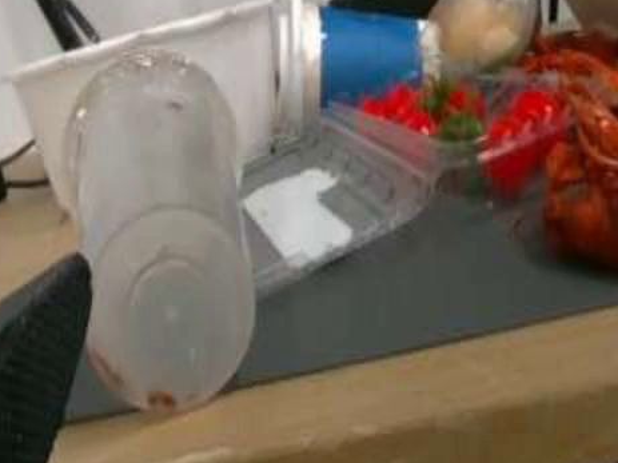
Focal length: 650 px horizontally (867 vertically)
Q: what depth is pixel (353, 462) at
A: 201 mm
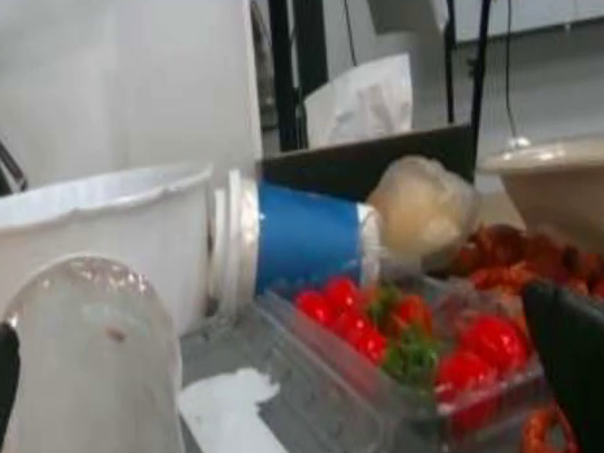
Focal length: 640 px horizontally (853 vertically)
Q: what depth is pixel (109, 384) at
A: 213 mm
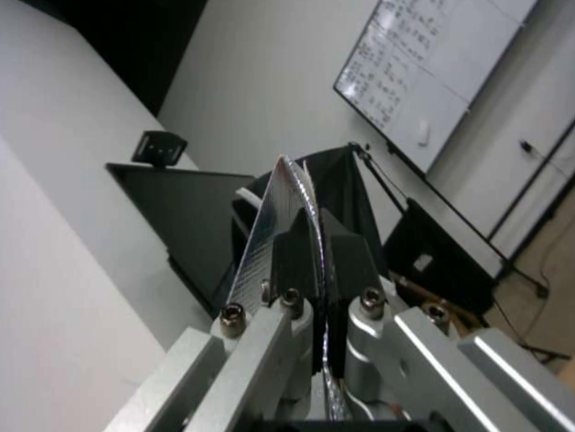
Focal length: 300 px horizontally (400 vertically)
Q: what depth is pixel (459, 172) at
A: 2521 mm
